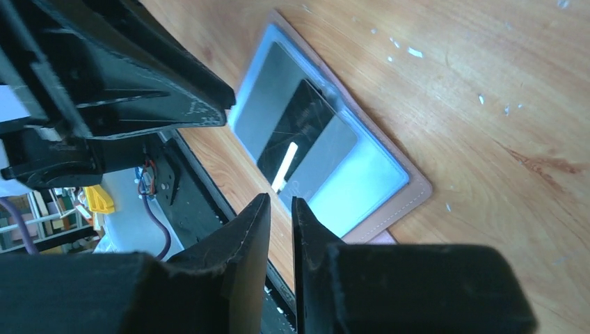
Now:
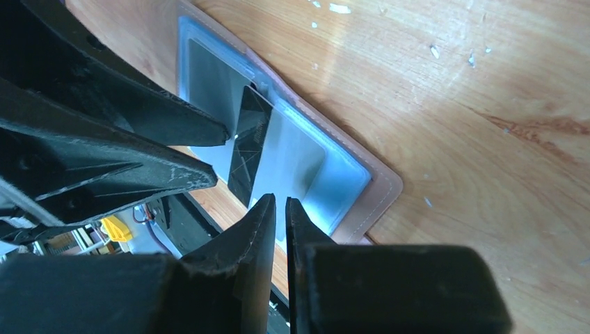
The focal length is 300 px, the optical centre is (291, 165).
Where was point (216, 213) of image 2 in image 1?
[233, 197]
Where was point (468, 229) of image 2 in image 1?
[475, 232]
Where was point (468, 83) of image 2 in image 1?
[500, 125]
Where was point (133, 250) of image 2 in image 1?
[109, 224]
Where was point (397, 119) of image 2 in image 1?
[439, 141]
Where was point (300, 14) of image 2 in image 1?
[381, 48]
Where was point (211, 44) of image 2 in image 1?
[290, 52]
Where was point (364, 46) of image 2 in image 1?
[428, 84]
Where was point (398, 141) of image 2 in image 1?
[436, 157]
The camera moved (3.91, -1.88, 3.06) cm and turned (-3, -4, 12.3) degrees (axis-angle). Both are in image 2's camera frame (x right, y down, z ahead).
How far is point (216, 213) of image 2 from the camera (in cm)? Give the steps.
Match in image 1: (233, 197)
Lens distortion: small
With the camera's turn undone = (233, 197) rotated by (3, 4, -12.3) degrees = (261, 190)
Shift in x = 261 - 216 = 45 px
Pixels from centre = 261 - 291 = -30 px
Depth = (focal length × move right - pixels from centre × move ahead) / shift = (300 × 3.91 - (-30) × 3.06) / 45 = (1173 - (-91.8)) / 45 = 1264.8 / 45 = 28.1 cm
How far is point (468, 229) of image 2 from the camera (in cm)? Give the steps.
Match in image 1: (475, 232)
Lens distortion: small
With the camera's turn undone = (475, 232) rotated by (3, 4, -12.3) degrees = (513, 174)
Shift in y = 174 - 229 = -55 px
Pixels from centre = 174 - 165 = 9 px
Depth = (focal length × move down - pixels from centre × move ahead) / shift = (300 × (-1.88) - 9 × 3.06) / (-55) = (-564 - 27.54) / (-55) = -591.54 / (-55) = 10.8 cm
